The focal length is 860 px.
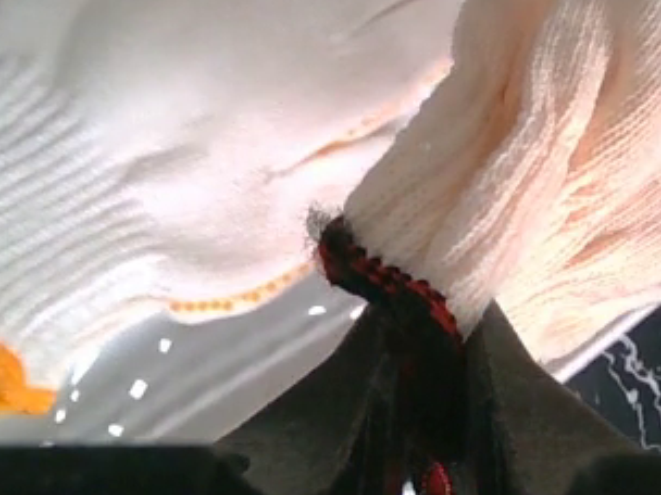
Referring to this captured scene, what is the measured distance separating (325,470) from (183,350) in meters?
0.231

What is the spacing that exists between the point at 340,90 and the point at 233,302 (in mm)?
76

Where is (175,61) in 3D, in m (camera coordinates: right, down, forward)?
(-0.045, -0.055, 0.256)

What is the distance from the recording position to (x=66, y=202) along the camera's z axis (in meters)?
0.240

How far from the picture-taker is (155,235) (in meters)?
0.254

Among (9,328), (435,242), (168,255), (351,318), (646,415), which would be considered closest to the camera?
(435,242)

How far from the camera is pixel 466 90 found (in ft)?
0.462

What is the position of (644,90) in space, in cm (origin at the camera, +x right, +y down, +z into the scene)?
(5.5, -2.8, 14.3)

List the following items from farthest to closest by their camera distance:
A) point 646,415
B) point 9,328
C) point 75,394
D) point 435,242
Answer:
1. point 646,415
2. point 75,394
3. point 9,328
4. point 435,242

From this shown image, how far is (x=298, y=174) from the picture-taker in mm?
275

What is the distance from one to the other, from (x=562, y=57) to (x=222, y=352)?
197 millimetres

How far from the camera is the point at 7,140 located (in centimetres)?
23.5

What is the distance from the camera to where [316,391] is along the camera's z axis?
0.322ft

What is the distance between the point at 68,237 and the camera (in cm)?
24.0

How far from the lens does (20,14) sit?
0.242m

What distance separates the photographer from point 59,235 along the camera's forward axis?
0.783 ft

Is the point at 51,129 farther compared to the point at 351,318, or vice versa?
the point at 351,318

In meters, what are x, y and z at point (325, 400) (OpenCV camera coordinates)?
(0.000, 0.017, 0.095)

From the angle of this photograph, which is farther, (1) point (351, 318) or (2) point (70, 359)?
(1) point (351, 318)

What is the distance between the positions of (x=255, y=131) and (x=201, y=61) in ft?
0.086

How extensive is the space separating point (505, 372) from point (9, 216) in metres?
0.169

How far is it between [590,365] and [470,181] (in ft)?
0.963
